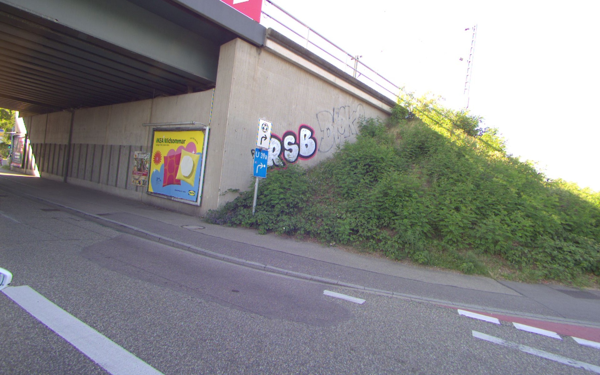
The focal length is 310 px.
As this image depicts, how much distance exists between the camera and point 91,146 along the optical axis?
17379 millimetres

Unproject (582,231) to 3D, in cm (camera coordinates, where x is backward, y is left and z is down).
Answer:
(-942, -858, 103)

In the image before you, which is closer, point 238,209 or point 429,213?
point 429,213

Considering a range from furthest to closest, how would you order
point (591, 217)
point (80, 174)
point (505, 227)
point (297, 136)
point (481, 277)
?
point (80, 174) > point (297, 136) > point (591, 217) > point (505, 227) > point (481, 277)

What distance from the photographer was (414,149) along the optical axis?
12.3m

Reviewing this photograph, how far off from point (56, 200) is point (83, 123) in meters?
8.68

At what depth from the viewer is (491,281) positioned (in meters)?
7.08

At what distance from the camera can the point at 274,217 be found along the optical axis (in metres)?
9.55

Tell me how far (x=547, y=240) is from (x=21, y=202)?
1722 centimetres

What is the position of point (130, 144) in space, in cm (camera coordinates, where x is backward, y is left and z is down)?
(-1465, 813, -234)

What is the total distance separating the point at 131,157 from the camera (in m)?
14.5

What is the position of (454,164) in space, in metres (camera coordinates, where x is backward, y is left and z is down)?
(-10.60, -5.27, -1.03)

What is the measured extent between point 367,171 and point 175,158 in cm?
736

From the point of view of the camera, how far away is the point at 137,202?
44.9ft

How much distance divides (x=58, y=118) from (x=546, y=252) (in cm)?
2739

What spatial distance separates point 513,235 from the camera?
817cm

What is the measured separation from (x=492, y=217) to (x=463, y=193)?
1077 millimetres

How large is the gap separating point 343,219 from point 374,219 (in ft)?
3.41

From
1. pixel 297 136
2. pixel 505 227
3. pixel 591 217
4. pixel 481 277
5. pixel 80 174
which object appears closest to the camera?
pixel 481 277

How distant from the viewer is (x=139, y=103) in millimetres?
14300

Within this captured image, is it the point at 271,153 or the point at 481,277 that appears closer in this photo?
the point at 481,277

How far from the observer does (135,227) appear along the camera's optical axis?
8.25m

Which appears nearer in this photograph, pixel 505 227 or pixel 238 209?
pixel 505 227
